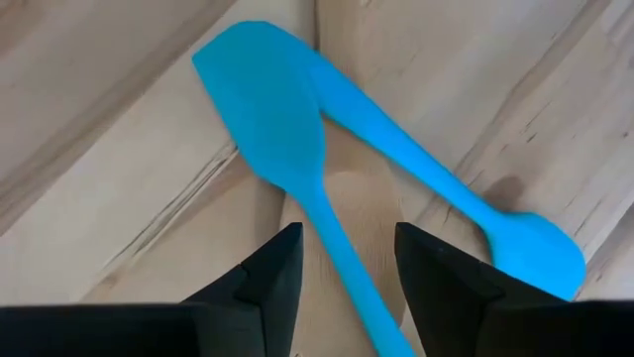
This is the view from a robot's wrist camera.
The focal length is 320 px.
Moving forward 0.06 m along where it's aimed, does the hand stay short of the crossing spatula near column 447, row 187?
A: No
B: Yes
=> A
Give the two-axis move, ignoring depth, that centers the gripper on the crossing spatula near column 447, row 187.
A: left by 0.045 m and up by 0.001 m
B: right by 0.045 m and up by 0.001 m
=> B
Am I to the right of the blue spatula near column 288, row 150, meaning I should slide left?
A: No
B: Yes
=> B
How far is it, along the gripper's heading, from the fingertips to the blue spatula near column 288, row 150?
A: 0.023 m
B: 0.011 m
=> A
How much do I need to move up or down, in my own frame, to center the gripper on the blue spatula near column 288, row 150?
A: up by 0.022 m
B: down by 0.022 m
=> A
